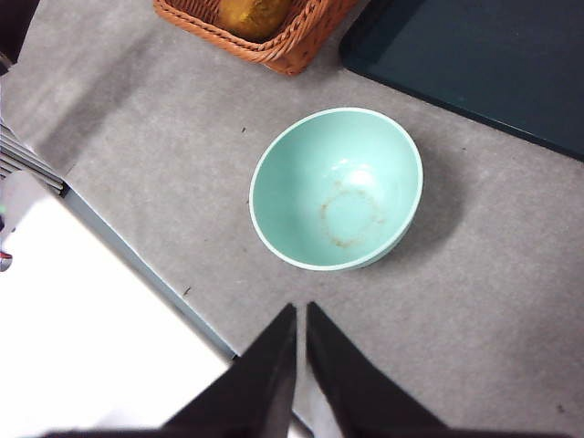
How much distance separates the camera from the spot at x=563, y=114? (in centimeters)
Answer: 29.1 cm
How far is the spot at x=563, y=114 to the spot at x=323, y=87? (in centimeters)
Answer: 19.3 cm
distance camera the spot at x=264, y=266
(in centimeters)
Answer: 33.4 cm
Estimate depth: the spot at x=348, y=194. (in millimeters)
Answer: 329 mm
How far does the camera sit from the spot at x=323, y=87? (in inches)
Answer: 15.0 in
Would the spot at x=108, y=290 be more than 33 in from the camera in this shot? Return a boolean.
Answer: false
